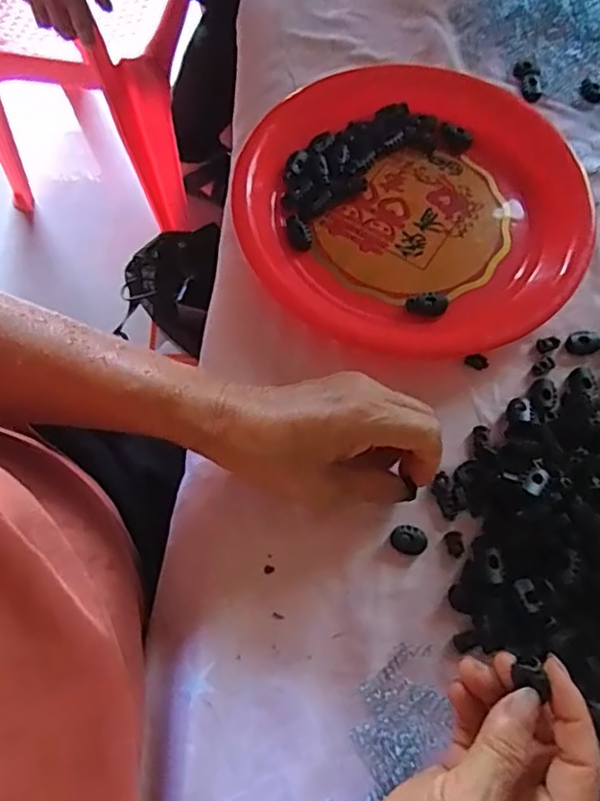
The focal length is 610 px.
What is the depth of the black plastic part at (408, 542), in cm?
37.7
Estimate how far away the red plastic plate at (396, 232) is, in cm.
46.2
